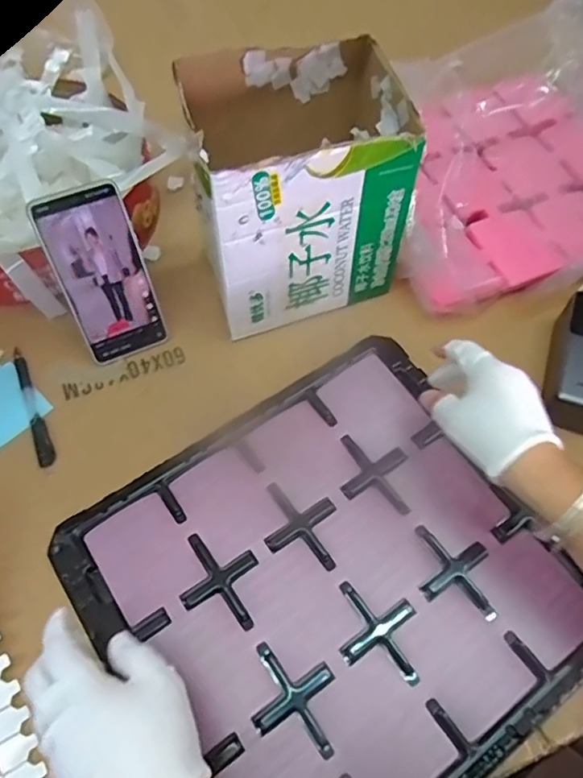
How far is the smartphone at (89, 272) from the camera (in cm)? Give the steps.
Edges: (69, 192), (135, 353)
Actual size parallel to the image plane ≈ 16.2 cm
Apparent size = √((135 - 69)² + (353 - 192)²) = 174 px
Focal length ≈ 590 px
Distance = focal length × actual size / apparent size = 590 × 16.2 / 174 = 54.9 cm
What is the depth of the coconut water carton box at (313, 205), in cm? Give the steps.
Edges: (229, 49), (284, 326)
Actual size parallel to the image plane ≈ 27.2 cm
Apparent size = √((284 - 229)² + (326 - 49)²) = 282 px
Distance = focal length × actual size / apparent size = 590 × 27.2 / 282 = 56.9 cm
